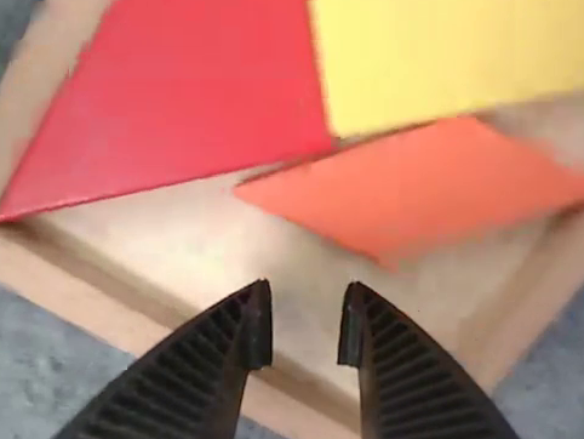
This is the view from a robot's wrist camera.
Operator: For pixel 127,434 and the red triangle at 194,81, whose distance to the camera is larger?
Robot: That would be the red triangle at 194,81.
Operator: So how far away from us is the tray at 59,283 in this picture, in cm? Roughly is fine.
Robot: Around 13 centimeters.
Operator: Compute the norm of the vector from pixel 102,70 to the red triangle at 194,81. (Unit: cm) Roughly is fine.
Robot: The distance is about 2 centimeters.
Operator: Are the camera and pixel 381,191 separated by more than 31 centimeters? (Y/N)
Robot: N.
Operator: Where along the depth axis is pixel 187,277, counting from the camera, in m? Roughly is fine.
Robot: 0.14 meters from the camera.
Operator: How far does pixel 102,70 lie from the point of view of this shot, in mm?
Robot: I'd estimate 124 millimeters.
